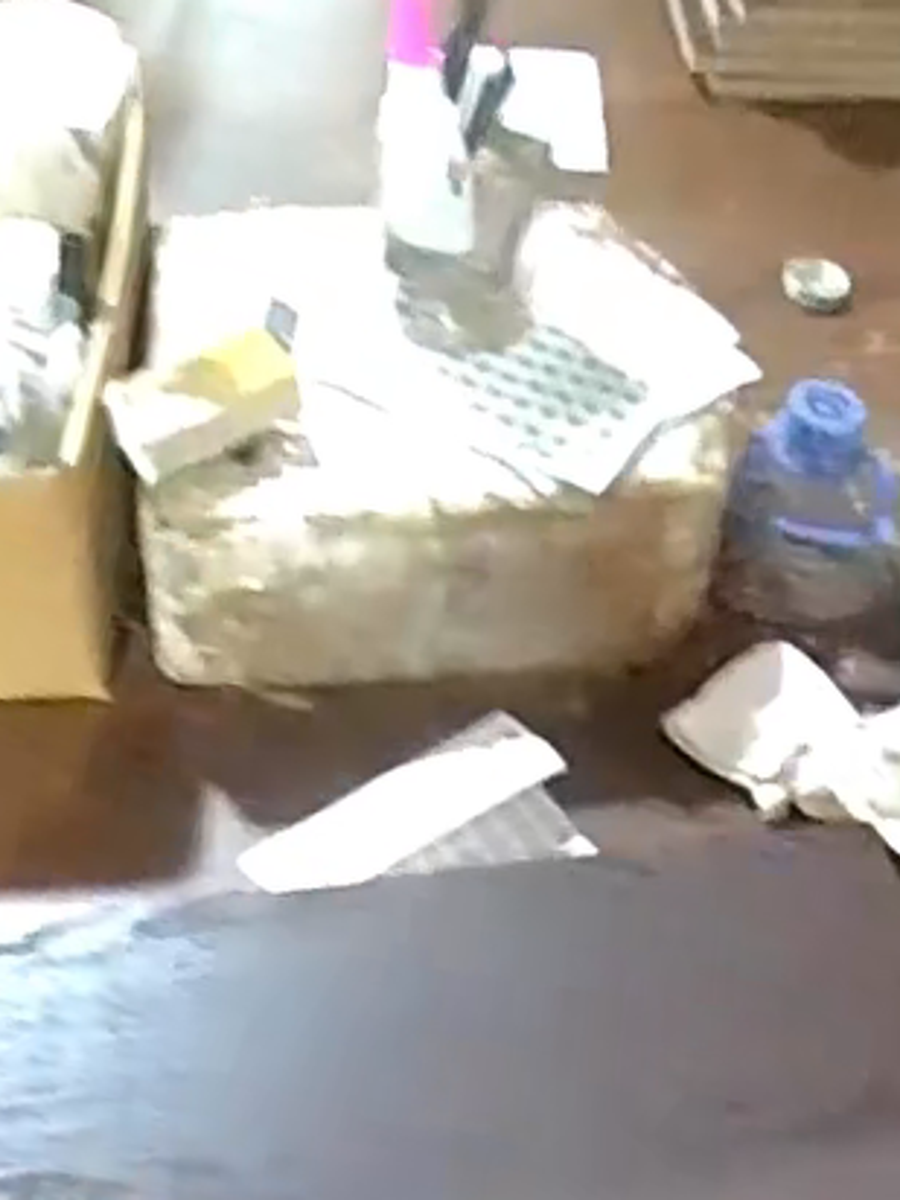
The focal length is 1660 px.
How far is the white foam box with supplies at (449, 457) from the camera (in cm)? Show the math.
Endpoints: (149, 367), (756, 367)
Actual span ~ 25.4 cm
Span in the image = 756 - 149 = 607 px
Distance = focal length * actual span / span in the image = 1660 * 25.4 / 607 = 69.5 cm
